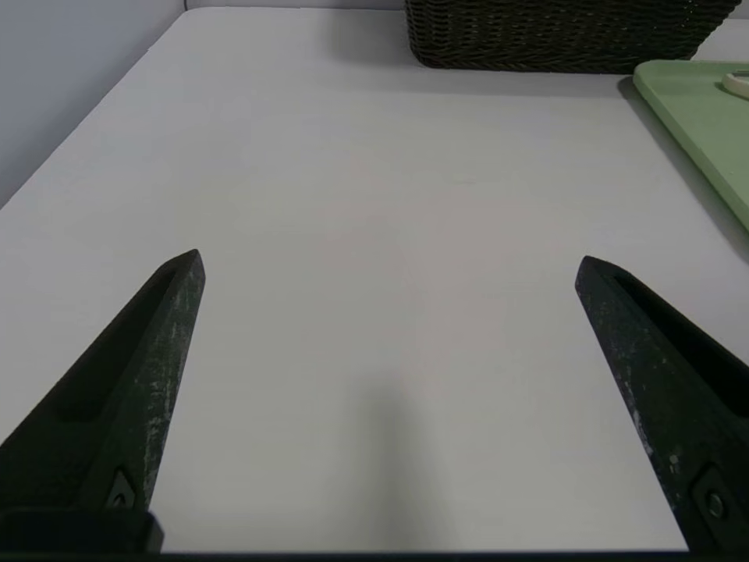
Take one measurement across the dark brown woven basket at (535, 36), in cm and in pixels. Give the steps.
Real size ≈ 23.6 cm
Edges: (409, 37), (706, 37)
Size in pixels = 706 - 409 = 297 px
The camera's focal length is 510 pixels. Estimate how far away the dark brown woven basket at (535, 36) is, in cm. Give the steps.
Distance = focal length * real size / size in pixels = 510 * 23.6 / 297 = 40.5 cm
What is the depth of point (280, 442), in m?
0.188
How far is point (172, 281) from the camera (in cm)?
10.7
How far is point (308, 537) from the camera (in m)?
0.163
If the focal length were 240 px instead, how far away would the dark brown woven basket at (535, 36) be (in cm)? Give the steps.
Distance = focal length * real size / size in pixels = 240 * 23.6 / 297 = 19.1 cm
